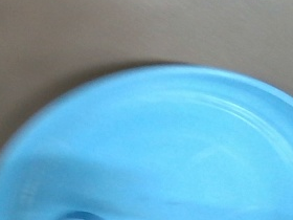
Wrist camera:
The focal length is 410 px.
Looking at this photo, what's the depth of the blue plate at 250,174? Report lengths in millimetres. 225 mm
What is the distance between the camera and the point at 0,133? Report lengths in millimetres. 205 mm
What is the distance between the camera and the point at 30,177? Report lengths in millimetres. 205 mm
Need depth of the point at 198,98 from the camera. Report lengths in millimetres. 205 mm
